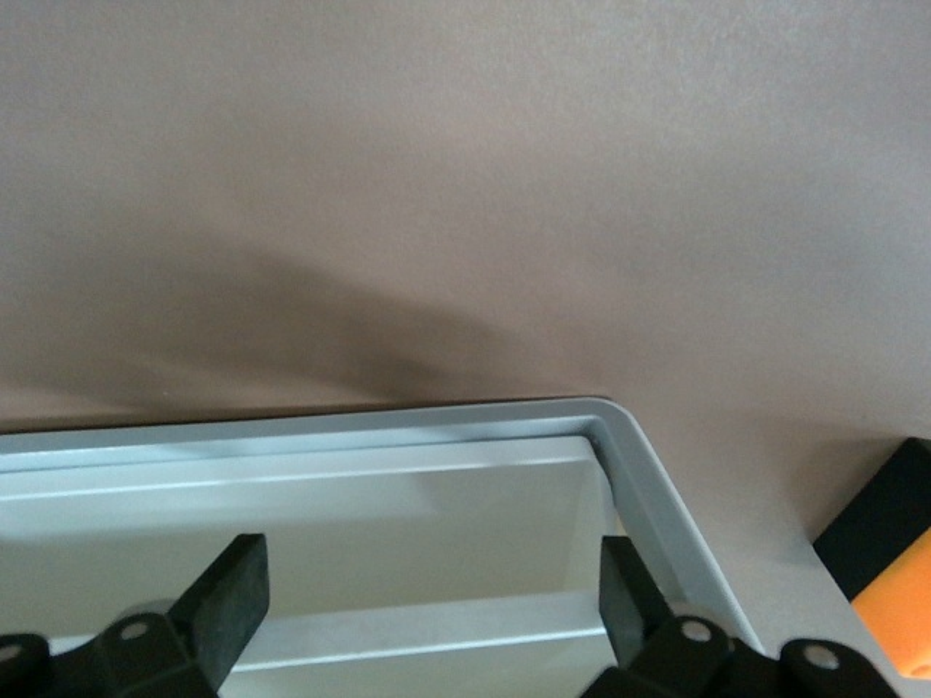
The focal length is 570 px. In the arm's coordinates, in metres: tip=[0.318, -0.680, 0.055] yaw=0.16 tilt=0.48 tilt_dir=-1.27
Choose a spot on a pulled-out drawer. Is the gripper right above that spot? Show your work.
Pulled-out drawer: at (438, 422)
Where the gripper would land: (434, 568)
Offset right in the image: about 0.004 m
Offset up in the image: about 0.011 m
Image right, in the arm's axes = (cos(yaw), sin(yaw)) = (cos(0.16), sin(0.16)) = (0.987, 0.159)
Image up, in the arm's axes = (-sin(yaw), cos(yaw)) = (-0.159, 0.987)
Move = offset right * image right + offset up * image up = 0.004 * (0.987, 0.159) + 0.011 * (-0.159, 0.987) = (0.002, 0.011) m
New position = tip + move = (0.318, -0.680) + (0.002, 0.011) = (0.320, -0.669) m
Length of the move = sqrt(0.002^2 + 0.011^2) = 0.011 m
Lined up (within 0.02 m)? 0.011 < 0.02, so yes
